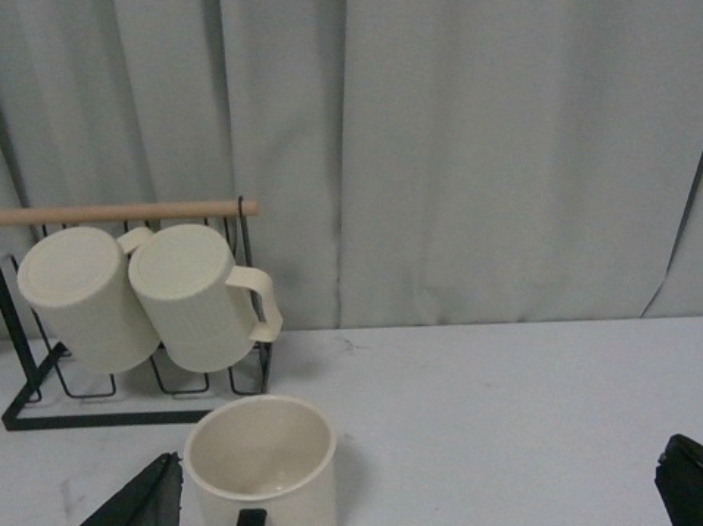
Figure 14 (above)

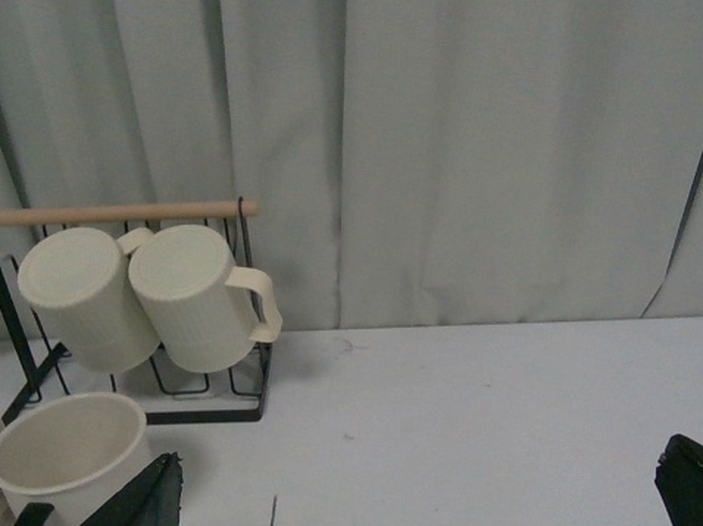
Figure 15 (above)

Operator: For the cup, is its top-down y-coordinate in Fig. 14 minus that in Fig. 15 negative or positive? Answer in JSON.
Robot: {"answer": "positive"}
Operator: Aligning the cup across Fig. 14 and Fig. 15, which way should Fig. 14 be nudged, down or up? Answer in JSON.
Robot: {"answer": "up"}
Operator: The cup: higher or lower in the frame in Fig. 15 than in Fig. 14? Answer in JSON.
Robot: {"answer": "higher"}
